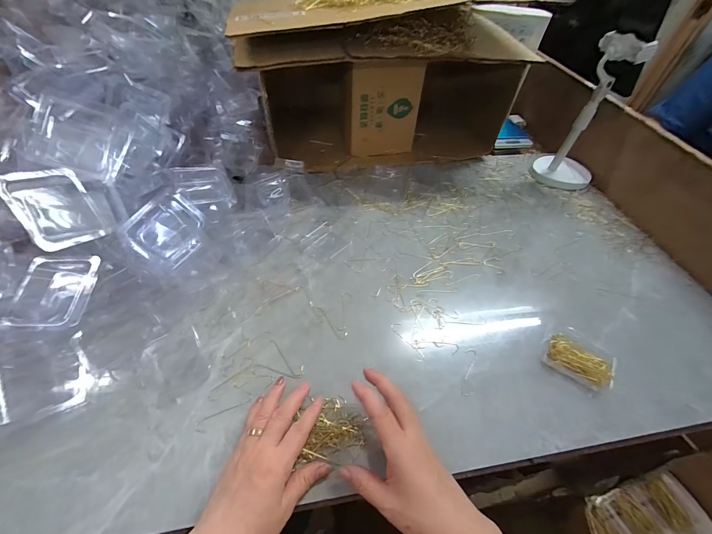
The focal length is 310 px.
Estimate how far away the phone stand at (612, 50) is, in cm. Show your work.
Edge pixels: (631, 33), (553, 188)
Real span ≈ 34.4 cm
Span in the image = sqrt((631 - 553)^2 + (188 - 33)^2) = 174 px
Distance from the camera = focal length * real span / span in the image = 310 * 34.4 / 174 = 61.3 cm
